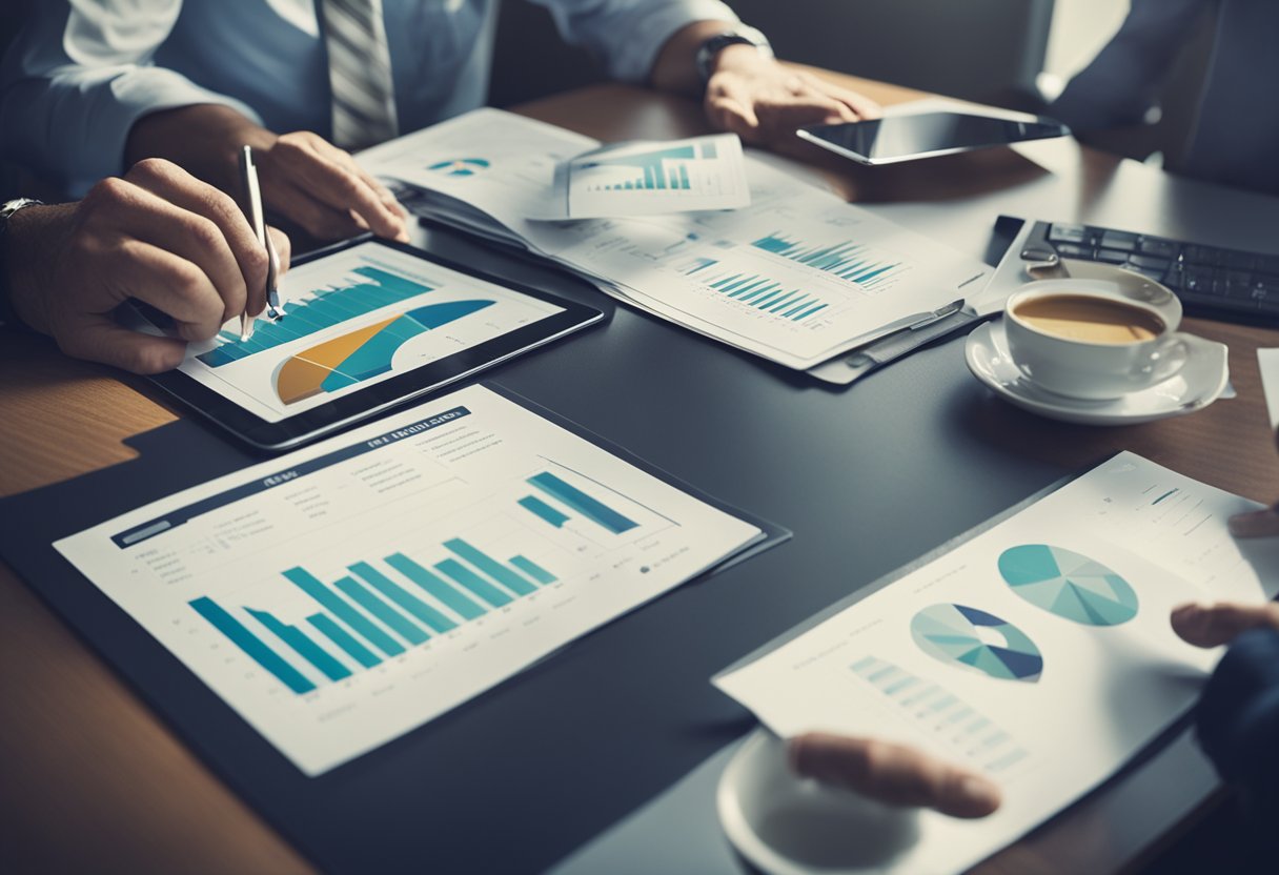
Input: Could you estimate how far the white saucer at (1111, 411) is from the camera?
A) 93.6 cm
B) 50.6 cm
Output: A
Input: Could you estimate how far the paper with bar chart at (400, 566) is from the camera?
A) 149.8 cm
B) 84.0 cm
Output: B
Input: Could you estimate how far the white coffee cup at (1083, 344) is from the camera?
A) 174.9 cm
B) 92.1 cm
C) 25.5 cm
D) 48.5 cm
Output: B
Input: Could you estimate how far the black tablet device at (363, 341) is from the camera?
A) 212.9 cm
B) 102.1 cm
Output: B
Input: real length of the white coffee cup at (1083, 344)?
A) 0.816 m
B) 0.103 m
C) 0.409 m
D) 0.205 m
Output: B
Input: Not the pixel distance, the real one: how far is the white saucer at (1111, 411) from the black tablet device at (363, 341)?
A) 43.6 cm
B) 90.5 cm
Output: A
